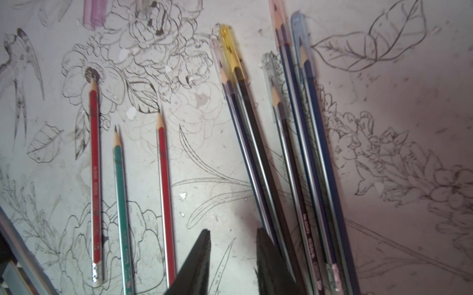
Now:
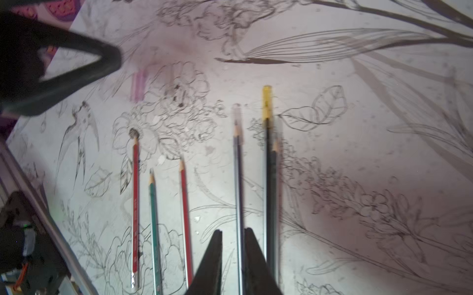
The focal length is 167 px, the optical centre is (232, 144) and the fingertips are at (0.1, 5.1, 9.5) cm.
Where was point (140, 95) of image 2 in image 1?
[99, 17]
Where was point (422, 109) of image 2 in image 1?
out of view
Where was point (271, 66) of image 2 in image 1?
out of view
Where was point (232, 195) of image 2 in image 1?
[233, 165]
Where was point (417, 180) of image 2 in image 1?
out of view
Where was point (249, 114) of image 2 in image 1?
[264, 45]
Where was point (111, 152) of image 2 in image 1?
[61, 101]
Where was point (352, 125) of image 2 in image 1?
[433, 61]
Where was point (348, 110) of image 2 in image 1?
[429, 37]
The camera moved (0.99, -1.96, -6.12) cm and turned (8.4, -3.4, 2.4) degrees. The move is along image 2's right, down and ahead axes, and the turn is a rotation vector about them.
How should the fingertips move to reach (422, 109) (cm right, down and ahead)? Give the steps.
Same point in image 1: out of view, so can't triangulate
Estimated depth: about 14.6 cm
Right of the camera: about 16.7 cm
Down from the camera: about -2.9 cm
Offset = (right, down, depth) - fingertips = (16.7, -2.9, 14.6) - (0.1, 5.1, 9.5) = (16.6, -8.0, 5.1) cm
Between the fingers? no
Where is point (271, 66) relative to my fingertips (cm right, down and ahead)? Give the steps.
Same point in image 1: out of view, so can't triangulate
Estimated depth: about 19.9 cm
Right of the camera: about 4.7 cm
Down from the camera: about -8.8 cm
Offset = (right, down, depth) - fingertips = (4.7, -8.8, 19.9) - (0.1, 5.1, 9.5) = (4.6, -13.9, 10.4) cm
Between the fingers? no
